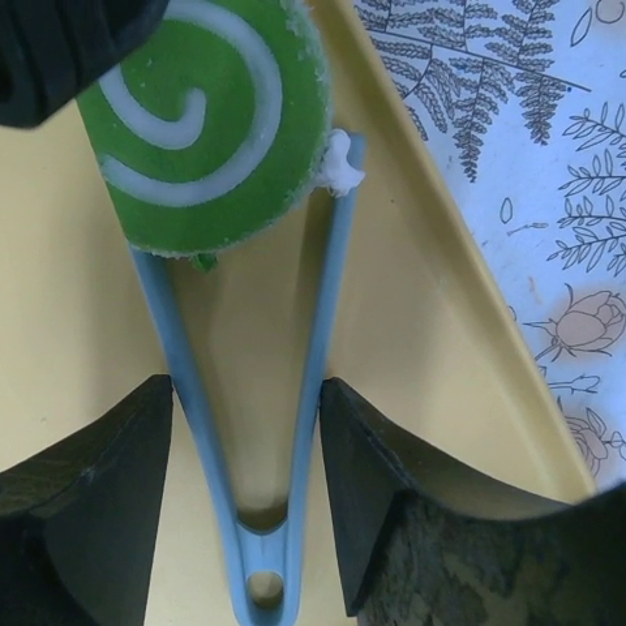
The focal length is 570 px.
If the camera rolled a half turn around its lens axis, which side of the image would the green swirl roll pastry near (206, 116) be on, right or left?
Answer: right
If the camera turned toward the green swirl roll pastry and badly overshot, from which edge of the view would the green swirl roll pastry leave, left or right?
Answer: right
